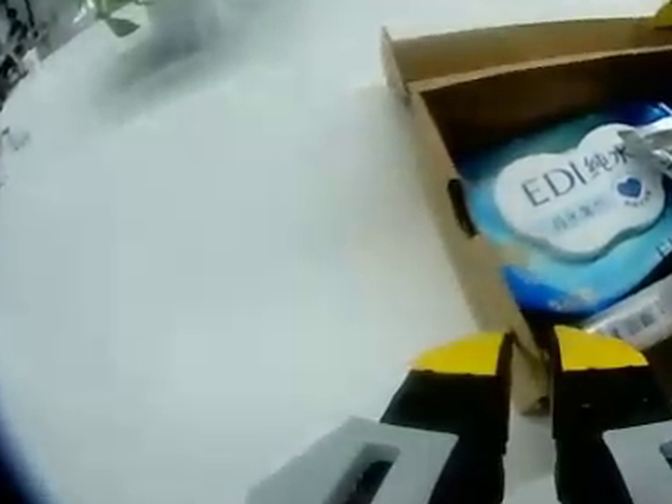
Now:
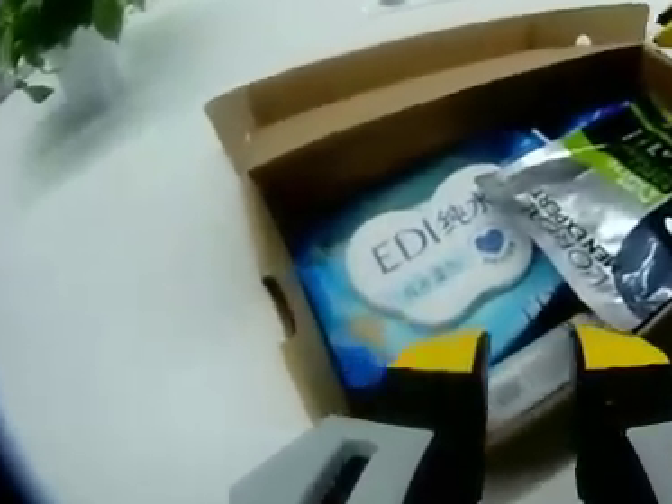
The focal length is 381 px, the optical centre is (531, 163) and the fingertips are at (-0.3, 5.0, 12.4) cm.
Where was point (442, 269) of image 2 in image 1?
[588, 206]
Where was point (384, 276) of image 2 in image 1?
[534, 208]
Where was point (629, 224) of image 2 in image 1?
out of view
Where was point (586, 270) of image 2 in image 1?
out of view
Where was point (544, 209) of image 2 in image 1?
out of view
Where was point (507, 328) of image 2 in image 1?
[641, 264]
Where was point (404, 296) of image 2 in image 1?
[552, 226]
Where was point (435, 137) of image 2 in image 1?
[579, 97]
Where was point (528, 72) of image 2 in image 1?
[655, 53]
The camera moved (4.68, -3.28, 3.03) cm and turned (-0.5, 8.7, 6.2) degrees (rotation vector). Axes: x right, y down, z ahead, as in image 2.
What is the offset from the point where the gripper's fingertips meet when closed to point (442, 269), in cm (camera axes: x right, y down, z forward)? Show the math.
In image 1: (588, 206)
Lens distortion: small
With the camera's turn undone = (588, 206) rotated by (0.5, -8.7, -6.2) degrees = (534, 199)
Disparity in x = 534 - 442 = 92 px
Pixels from centre = 534 - 531 = 3 px
Depth = (focal length × move right - pixels from centre × move ahead) / disparity = (381 × 4.68 - 3 × 3.03) / 92 = (1783.08 - 9.09) / 92 = 1773.99 / 92 = 19.3 cm
Right of the camera ≈ -4.7 cm
Down from the camera ≈ 5.6 cm
Offset = (right, down, depth) - fingertips = (-4.7, 5.6, 19.3) - (-0.3, 5.0, 12.4) = (-4.4, 0.6, 6.9) cm
Would closing now pinch that exact spot? no
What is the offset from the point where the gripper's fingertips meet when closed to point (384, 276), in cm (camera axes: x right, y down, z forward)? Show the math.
In image 1: (534, 208)
Lens distortion: too large to triangulate
Depth by eye ≈ 18.0 cm
Right of the camera ≈ -7.6 cm
Down from the camera ≈ 5.8 cm
Offset = (right, down, depth) - fingertips = (-7.6, 5.8, 18.0) - (-0.3, 5.0, 12.4) = (-7.3, 0.8, 5.6) cm
Would closing now pinch that exact spot? no
